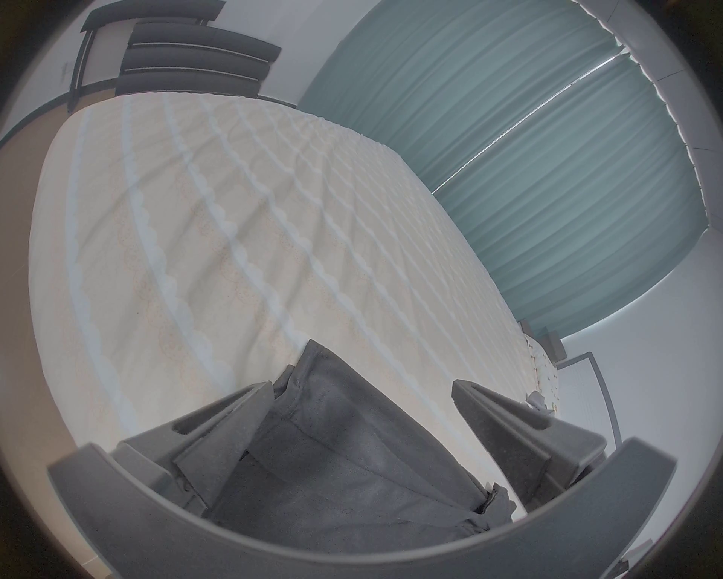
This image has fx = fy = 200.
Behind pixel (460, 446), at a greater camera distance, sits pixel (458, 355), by 118 mm.
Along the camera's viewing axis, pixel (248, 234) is 193 mm out.
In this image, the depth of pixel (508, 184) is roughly 1059 mm.
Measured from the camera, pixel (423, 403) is 244 mm away.
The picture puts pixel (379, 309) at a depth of 276 mm.
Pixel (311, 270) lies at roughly 230 mm from the camera.
